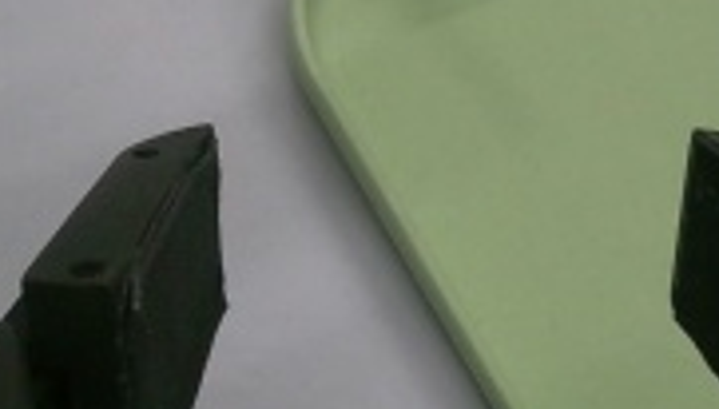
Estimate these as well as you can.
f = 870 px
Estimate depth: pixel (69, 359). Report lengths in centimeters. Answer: 7.4 centimeters
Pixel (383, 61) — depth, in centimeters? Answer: 19.6 centimeters
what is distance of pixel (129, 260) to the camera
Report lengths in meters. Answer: 0.076 meters
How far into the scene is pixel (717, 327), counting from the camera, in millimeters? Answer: 92 millimeters
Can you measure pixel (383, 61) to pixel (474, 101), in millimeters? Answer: 23 millimeters
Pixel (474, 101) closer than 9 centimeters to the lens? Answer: No
